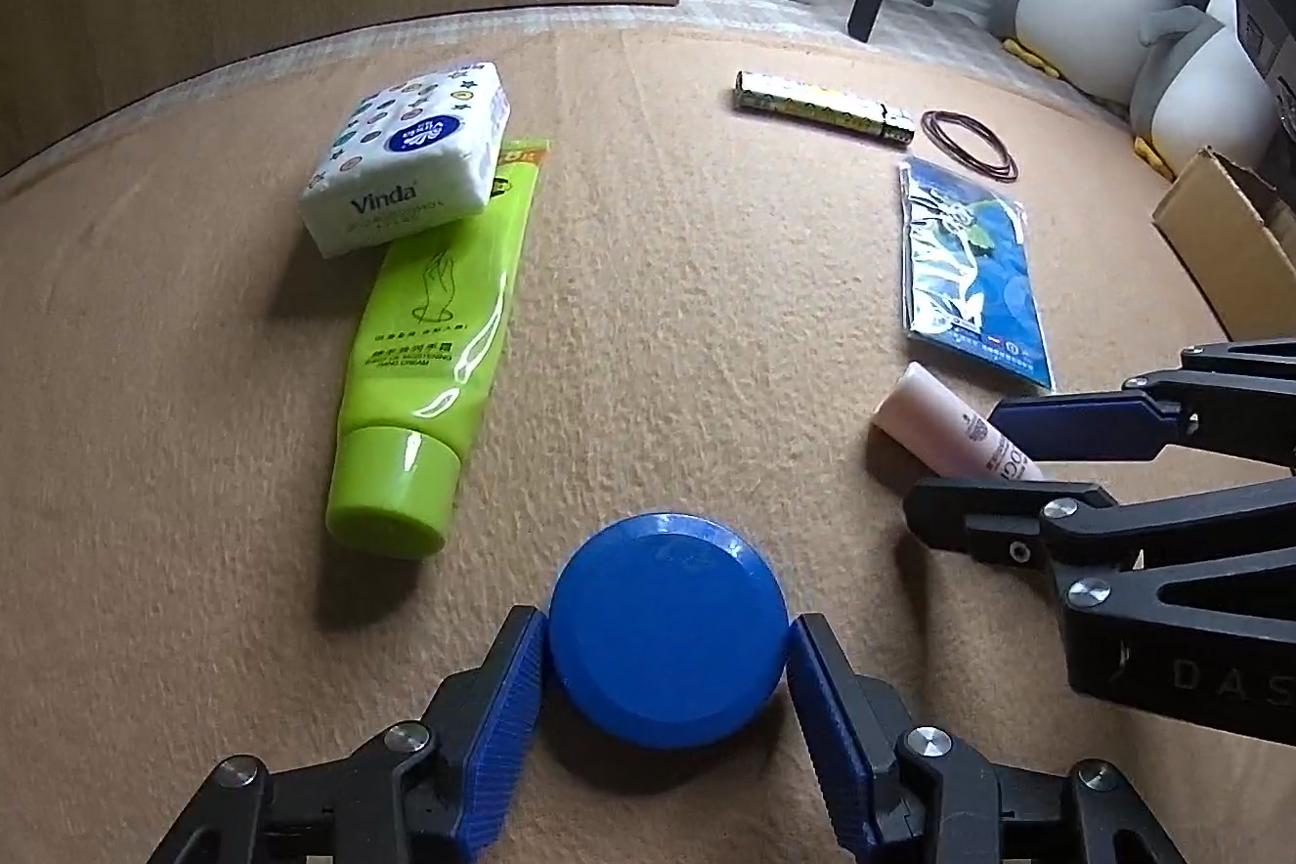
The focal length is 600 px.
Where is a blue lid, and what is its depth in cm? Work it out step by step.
Location: (668, 629)
Opposite edges: (641, 747), (692, 516)
Size in pixels = √((692 - 641)² + (747 - 516)²) = 237 px
True size ≈ 4.9 cm
Depth = focal length · true size / size in pixels = 600 · 4.9 / 237 = 12.4 cm
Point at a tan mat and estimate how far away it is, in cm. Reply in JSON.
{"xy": [666, 287], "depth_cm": 17.5}
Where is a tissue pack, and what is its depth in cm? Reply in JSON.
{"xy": [407, 155], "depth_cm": 13.5}
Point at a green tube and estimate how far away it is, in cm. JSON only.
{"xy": [431, 356], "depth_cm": 13.2}
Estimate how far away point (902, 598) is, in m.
0.142
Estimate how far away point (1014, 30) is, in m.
0.349
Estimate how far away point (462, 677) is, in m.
0.095
